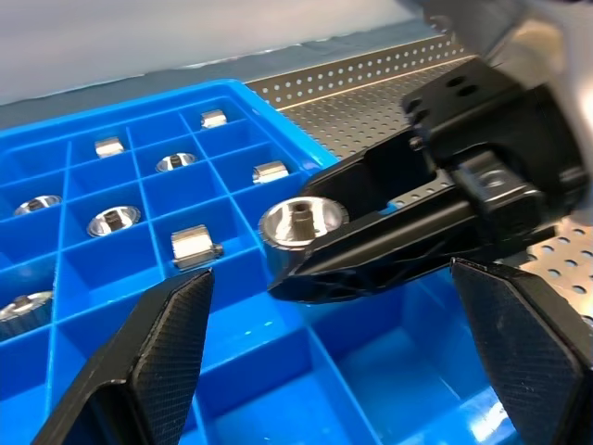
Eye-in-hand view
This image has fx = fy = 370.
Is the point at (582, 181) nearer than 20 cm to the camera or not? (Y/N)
Y.

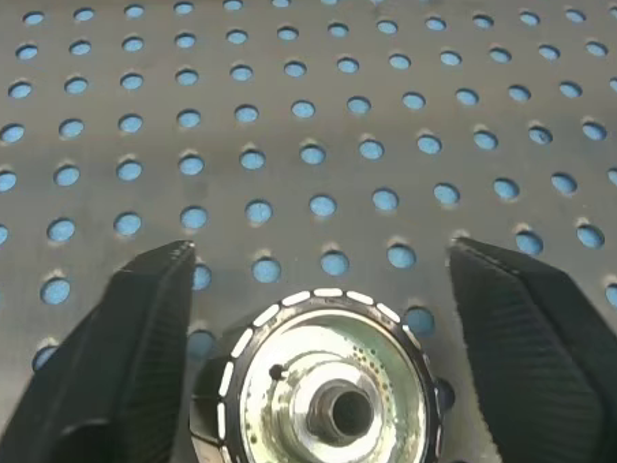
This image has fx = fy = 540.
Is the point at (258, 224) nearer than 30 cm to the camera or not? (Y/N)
Y.

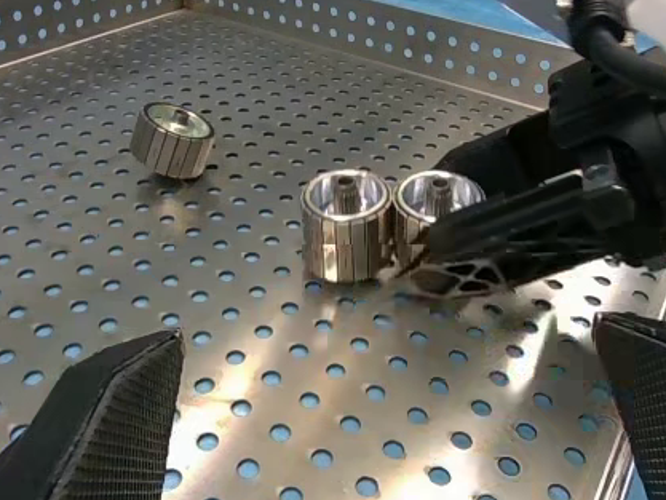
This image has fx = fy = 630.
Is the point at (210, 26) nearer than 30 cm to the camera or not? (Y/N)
N.

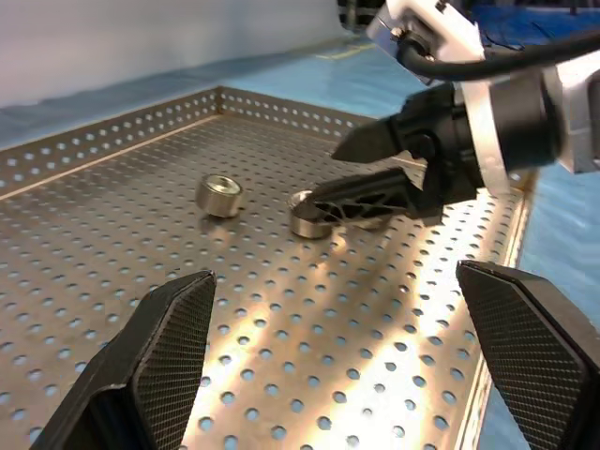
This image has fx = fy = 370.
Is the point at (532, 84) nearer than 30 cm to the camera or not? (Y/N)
Y.

